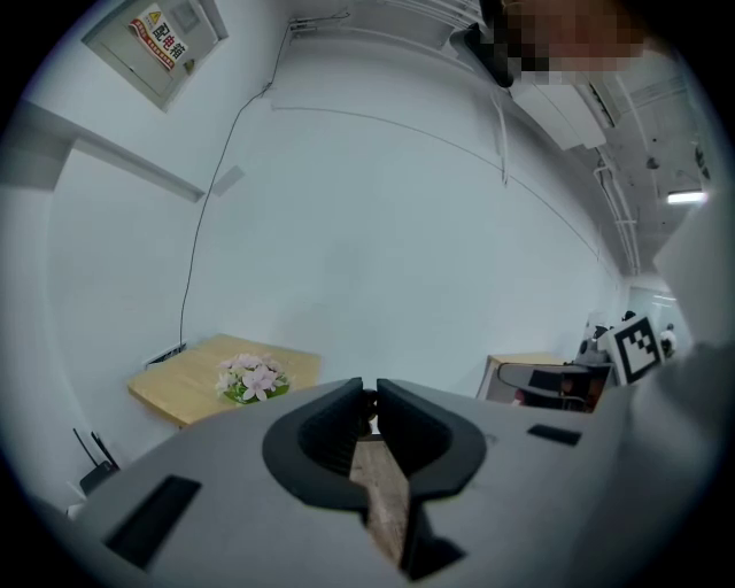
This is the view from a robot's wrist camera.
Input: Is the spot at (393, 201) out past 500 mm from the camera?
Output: yes
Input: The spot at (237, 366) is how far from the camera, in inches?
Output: 14 in
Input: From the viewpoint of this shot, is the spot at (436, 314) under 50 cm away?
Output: no
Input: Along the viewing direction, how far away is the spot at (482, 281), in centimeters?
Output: 104 cm
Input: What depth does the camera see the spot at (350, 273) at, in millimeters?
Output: 907 mm
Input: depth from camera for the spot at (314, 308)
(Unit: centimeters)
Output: 90 cm
